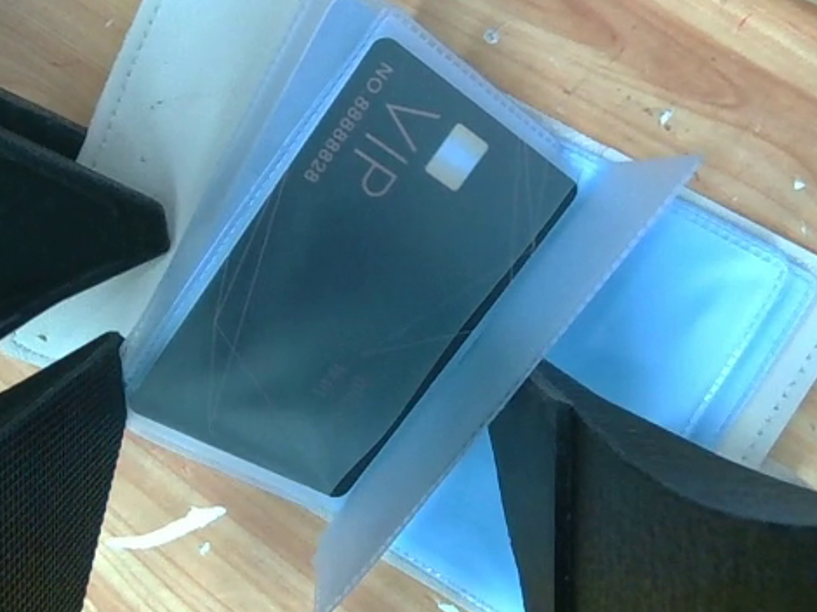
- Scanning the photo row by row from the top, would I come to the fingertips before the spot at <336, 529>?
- Yes.
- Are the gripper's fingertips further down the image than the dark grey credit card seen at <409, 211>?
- Yes.
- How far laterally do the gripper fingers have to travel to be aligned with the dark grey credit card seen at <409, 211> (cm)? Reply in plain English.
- The arm's lateral step to align the jaws with the dark grey credit card seen at <409, 211> is 2.0 cm to the right.
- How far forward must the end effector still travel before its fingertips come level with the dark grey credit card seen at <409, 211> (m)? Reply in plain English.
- In the gripper's forward direction, the gap from the tips to the dark grey credit card seen at <409, 211> measures 0.022 m.
